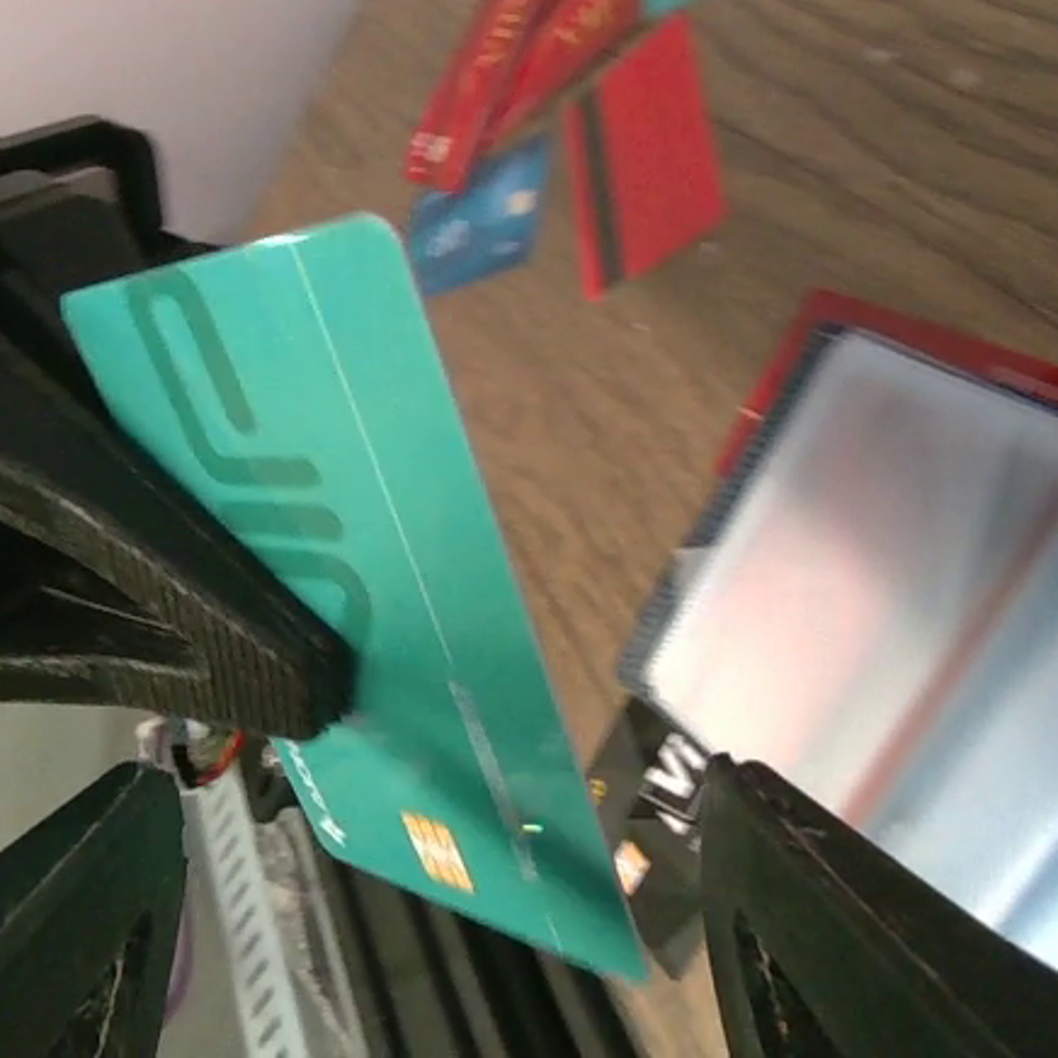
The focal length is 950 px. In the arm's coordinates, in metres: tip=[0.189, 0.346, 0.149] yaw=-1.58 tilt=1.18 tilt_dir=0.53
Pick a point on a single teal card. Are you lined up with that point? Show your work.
Single teal card: at (321, 549)
Going straight down, the gripper lands at: (507, 825)
Offset right in the image ≈ 0.001 m
Offset up in the image ≈ 0.024 m
Image right, in the arm's axes = (cos(yaw), sin(yaw)) = (cos(-1.58), sin(-1.58)) = (-0.009, -1.000)
Image up, in the arm's axes = (-sin(yaw), cos(yaw)) = (1.000, -0.009)
Move = offset right × image right + offset up × image up = 0.001 × (-0.009, -1.000) + 0.024 × (1.000, -0.009) = (0.024, -0.001) m
New position = tip + move = (0.189, 0.346) + (0.024, -0.001) = (0.213, 0.345) m
Length of the move = √(0.024² + (-0.001)²) = 0.024 m
Lined up (within 0.02 m)? 0.024 ≥ 0.02, so no
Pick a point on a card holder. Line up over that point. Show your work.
Card holder: at (942, 573)
Going straight down, the gripper lands at: (507, 825)
Offset right in the image ≈ 0.007 m
Offset up in the image ≈ 0.053 m
Image right, in the arm's axes = (cos(yaw), sin(yaw)) = (cos(-1.58), sin(-1.58)) = (-0.009, -1.000)
Image up, in the arm's axes = (-sin(yaw), cos(yaw)) = (1.000, -0.009)
Move = offset right × image right + offset up × image up = 0.007 × (-0.009, -1.000) + 0.053 × (1.000, -0.009) = (0.053, -0.007) m
New position = tip + move = (0.189, 0.346) + (0.053, -0.007) = (0.242, 0.339) m
Length of the move = √(0.053² + (-0.007)²) = 0.053 m
Lined up to begin with (within 0.02 m)? 0.053 ≥ 0.02, so no
